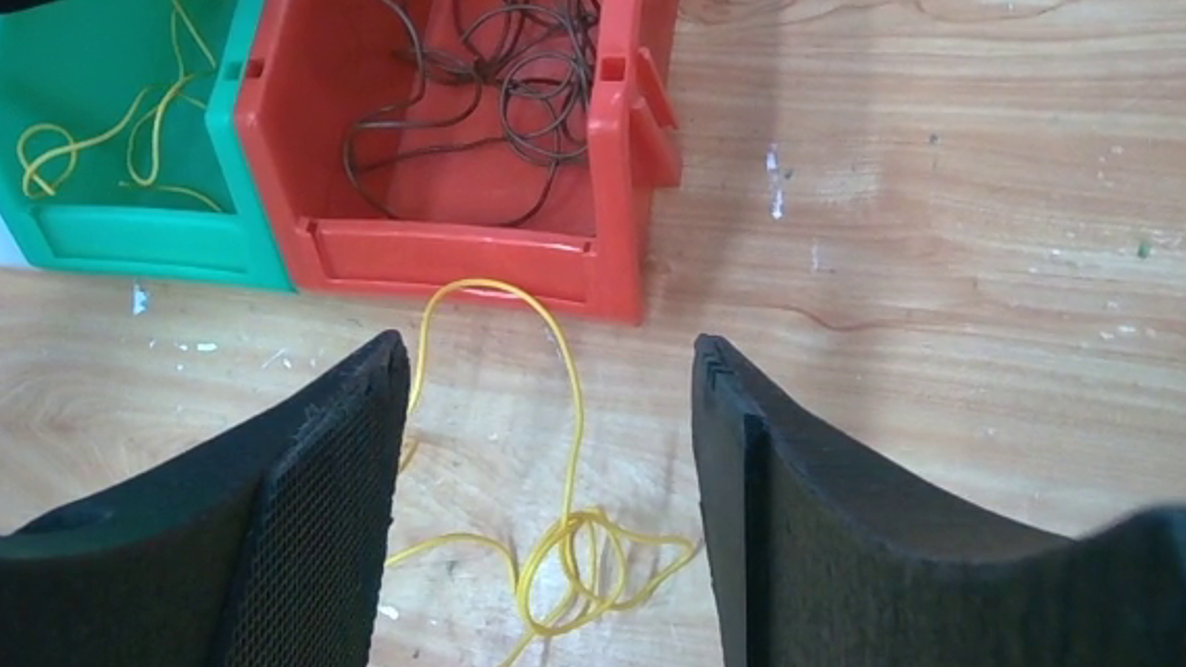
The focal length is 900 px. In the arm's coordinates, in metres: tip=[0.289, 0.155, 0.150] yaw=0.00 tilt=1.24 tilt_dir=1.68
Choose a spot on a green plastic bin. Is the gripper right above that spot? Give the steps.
Green plastic bin: pixel (65, 59)
Going straight down, the gripper lands at: (705, 457)
Gap right in the image ≈ -0.227 m
Gap up in the image ≈ 0.148 m
Image right, in the arm's axes = (cos(yaw), sin(yaw)) = (cos(0.00), sin(0.00)) = (1.000, 0.000)
Image up, in the arm's axes = (-sin(yaw), cos(yaw)) = (0.000, 1.000)
Move = gap right · image right + gap up · image up = -0.227 · (1.000, 0.000) + 0.148 · (0.000, 1.000) = (-0.227, 0.148) m
Goal = tip + move = (0.289, 0.155) + (-0.227, 0.148) = (0.062, 0.303) m
Length of the move = √((-0.227)² + 0.148²) = 0.271 m
Lined up (within 0.02 m)? 0.271 ≥ 0.02, so no
